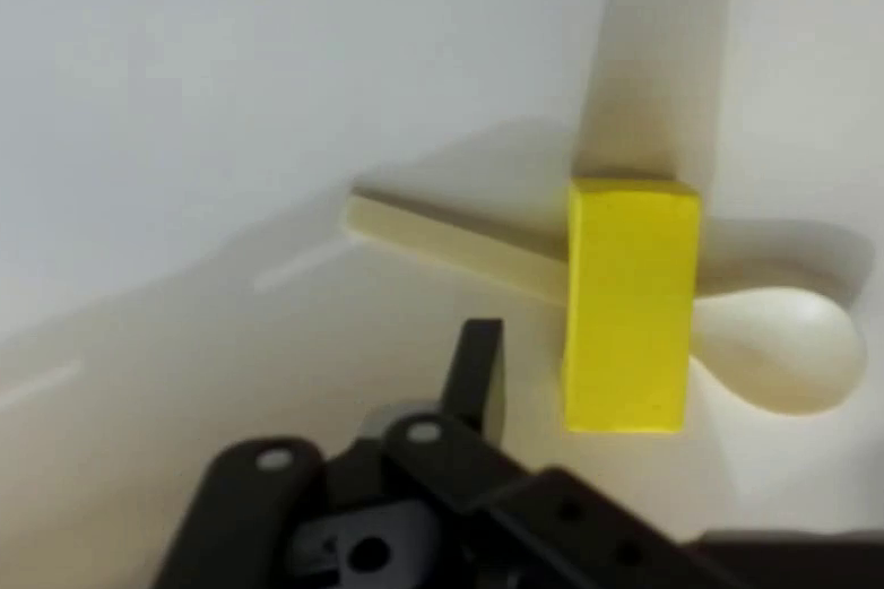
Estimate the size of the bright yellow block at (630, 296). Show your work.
True size ≈ 6.4 cm
Edge pixels: (626, 431), (635, 180)
Size in the image = √((635 − 626)² + (431 − 180)²) = 251 px
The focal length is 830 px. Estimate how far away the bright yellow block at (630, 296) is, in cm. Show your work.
Depth = focal length × true size ÷ size in the image = 830 × 6.4 ÷ 251 = 21.2 cm
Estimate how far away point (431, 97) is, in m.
0.21
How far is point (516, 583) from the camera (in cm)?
9.5
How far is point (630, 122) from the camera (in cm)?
22.0
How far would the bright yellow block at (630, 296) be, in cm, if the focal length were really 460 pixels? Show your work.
Depth = focal length × true size ÷ size in the image = 460 × 6.4 ÷ 251 = 11.7 cm
